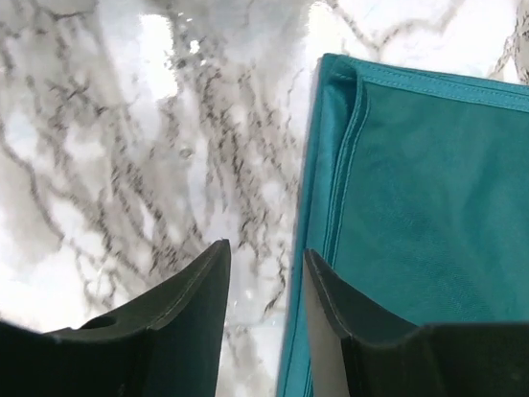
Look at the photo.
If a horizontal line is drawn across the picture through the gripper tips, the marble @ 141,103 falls above it.
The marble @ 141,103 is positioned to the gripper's left.
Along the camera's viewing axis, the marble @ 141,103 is 17 cm out.
